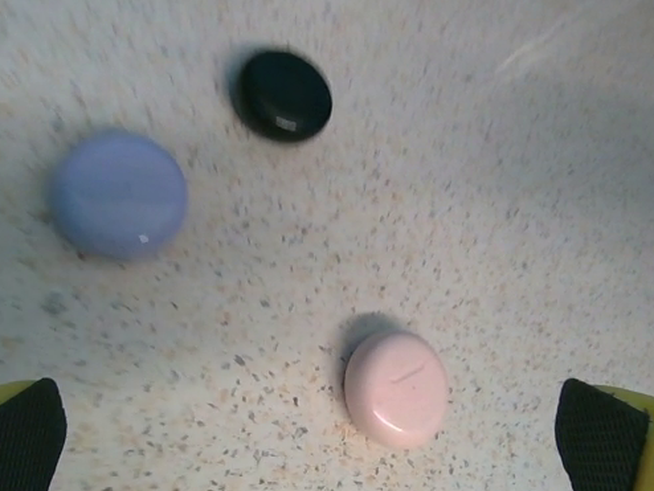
distance from camera to the smooth domed lilac case at (119, 195)?
1) 454 mm 2) 182 mm 3) 287 mm
-> 2) 182 mm
How far is the spot at pixel (119, 371) from me, looking through this camera?
1) 129 mm 2) 184 mm
-> 2) 184 mm
Please identify which of the spot at pixel (444, 49) and the black case at (286, 97) is nearest the camera.
1) the spot at pixel (444, 49) 2) the black case at (286, 97)
-> 2) the black case at (286, 97)
Could you estimate how far the pink case at (395, 388) is from the camera?
1) 104 mm 2) 220 mm
-> 2) 220 mm
Can you tell how far the spot at pixel (36, 175) is from the camera?
1) 367 mm 2) 719 mm 3) 187 mm
-> 3) 187 mm
How far is the spot at pixel (52, 15) from where the picture was taken?
1) 104 mm 2) 208 mm
-> 2) 208 mm
Can you tell me which is farther away, the spot at pixel (368, 241) or the spot at pixel (143, 129)?
1) the spot at pixel (368, 241) 2) the spot at pixel (143, 129)
-> 1) the spot at pixel (368, 241)
What distance is the spot at pixel (400, 343) from the camera at?
1) 227 mm 2) 372 mm
-> 1) 227 mm
